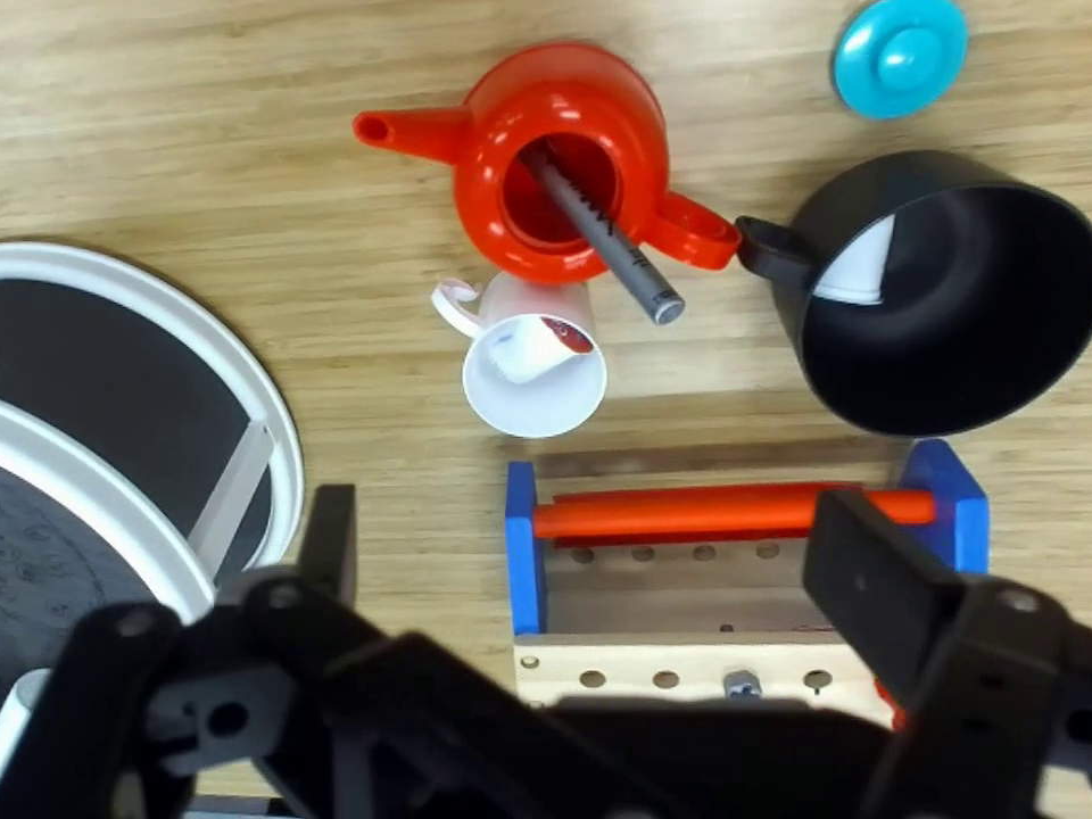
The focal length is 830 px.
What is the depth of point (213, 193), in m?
0.487
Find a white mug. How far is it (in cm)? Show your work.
Pixel: (536, 371)
Opposite edges: (463, 366), (592, 335)
Size in pixels = sqrt((592 - 463)^2 + (366 - 335)^2) = 133 px
Actual size ≈ 7.1 cm
Distance = focal length * actual size / size in pixels = 830 * 7.1 / 133 = 44.3 cm
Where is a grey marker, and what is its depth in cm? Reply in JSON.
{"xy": [631, 269], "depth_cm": 35.1}
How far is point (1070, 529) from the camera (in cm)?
53.6
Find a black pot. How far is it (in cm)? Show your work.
Pixel: (925, 362)
Opposite edges: (879, 157), (995, 420)
Size in pixels = sqrt((995 - 879)^2 + (420 - 157)^2) = 287 px
Actual size ≈ 14.0 cm
Distance = focal length * actual size / size in pixels = 830 * 14.0 / 287 = 40.5 cm
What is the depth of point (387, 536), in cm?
62.6
